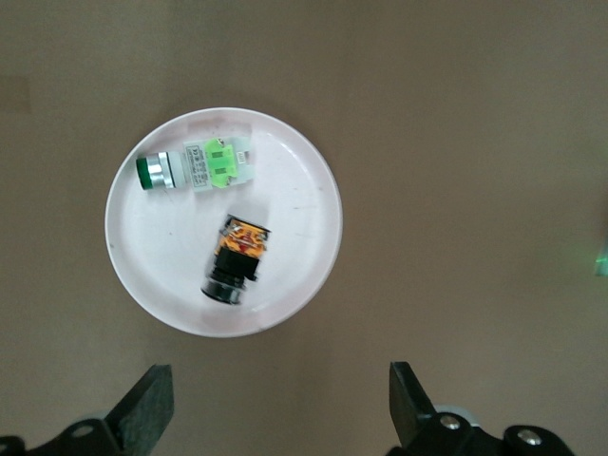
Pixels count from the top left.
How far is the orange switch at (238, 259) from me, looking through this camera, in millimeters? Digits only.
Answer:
287
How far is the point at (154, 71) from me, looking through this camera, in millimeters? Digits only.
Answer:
270
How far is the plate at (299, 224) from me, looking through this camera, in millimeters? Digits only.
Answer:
327
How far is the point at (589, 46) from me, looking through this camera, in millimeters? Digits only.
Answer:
394
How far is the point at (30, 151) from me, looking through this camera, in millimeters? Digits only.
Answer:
256
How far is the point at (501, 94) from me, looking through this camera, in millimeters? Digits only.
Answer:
370
